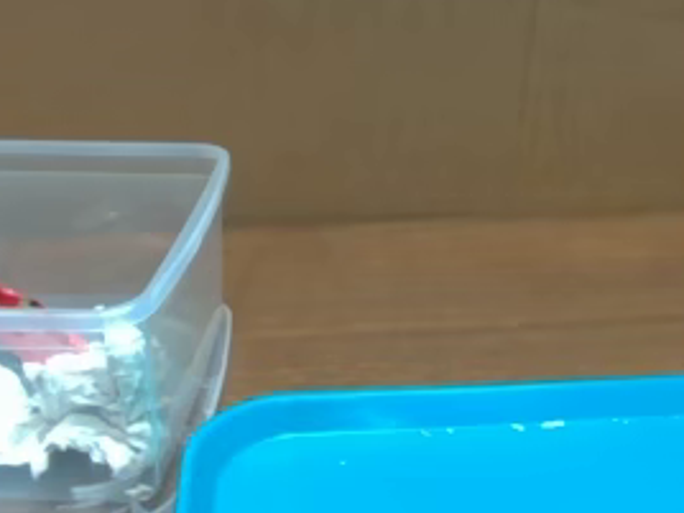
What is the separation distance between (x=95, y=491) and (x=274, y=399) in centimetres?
9.1

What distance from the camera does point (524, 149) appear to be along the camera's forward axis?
23.92 inches

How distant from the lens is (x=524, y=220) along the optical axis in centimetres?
61.2

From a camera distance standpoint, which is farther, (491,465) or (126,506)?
(491,465)

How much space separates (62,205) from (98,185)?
0.025 meters

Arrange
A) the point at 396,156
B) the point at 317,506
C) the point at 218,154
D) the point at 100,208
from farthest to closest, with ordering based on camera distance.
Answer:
1. the point at 396,156
2. the point at 100,208
3. the point at 218,154
4. the point at 317,506

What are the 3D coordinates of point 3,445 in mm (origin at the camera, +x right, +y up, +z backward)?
(-137, -77, -332)

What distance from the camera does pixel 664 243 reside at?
575 mm

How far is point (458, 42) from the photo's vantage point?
57.0cm

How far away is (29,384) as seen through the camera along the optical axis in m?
0.316

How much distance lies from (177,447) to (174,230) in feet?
0.455

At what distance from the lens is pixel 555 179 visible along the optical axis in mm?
621

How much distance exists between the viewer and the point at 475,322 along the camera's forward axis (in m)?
0.479

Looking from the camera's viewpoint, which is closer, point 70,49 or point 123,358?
point 123,358

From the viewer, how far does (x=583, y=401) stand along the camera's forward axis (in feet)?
1.300

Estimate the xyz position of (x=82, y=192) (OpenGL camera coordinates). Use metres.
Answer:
(-0.138, 0.033, -0.447)

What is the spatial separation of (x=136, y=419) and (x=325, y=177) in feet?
1.001

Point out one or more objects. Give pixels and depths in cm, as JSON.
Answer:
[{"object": "brown cardboard wall", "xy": [356, 19], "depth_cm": 55.7}]
